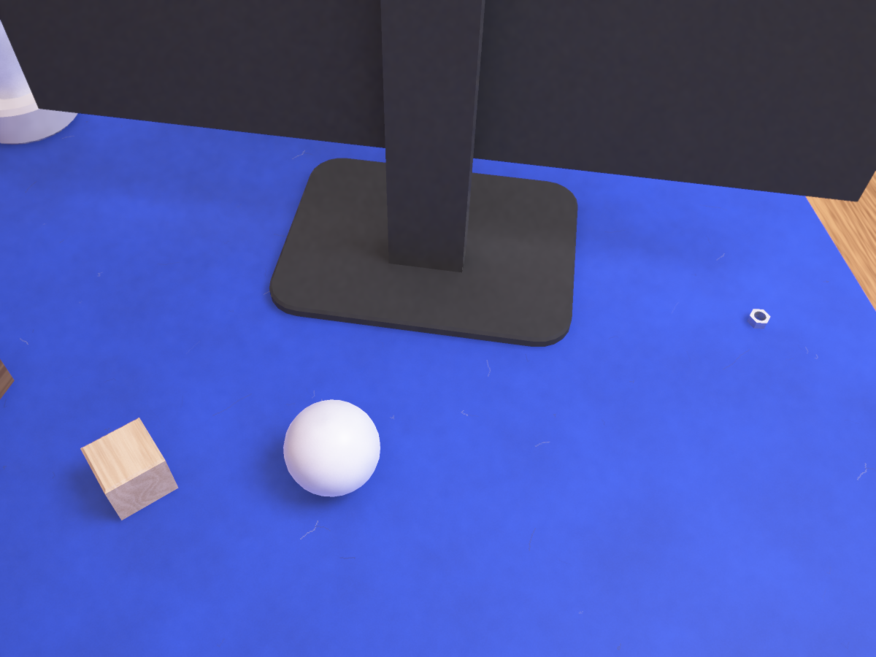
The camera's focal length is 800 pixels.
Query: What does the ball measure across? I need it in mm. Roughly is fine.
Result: about 55mm
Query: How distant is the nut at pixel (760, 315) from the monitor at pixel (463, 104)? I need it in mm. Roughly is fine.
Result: about 272mm
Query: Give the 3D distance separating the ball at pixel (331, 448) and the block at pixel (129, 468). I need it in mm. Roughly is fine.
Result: about 117mm
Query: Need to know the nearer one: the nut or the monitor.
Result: the monitor
